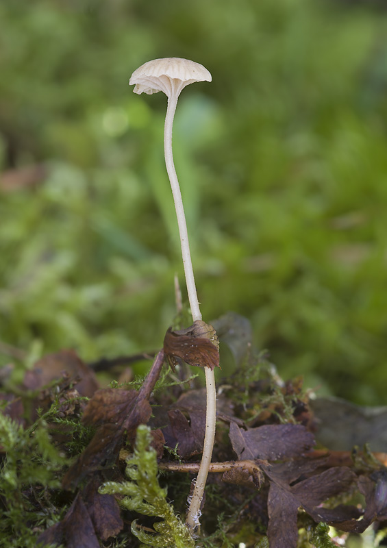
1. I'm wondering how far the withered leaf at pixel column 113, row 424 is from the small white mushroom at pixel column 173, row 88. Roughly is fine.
Roughly 4 cm.
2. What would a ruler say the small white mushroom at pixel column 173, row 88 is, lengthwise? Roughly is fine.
Roughly 6 cm.
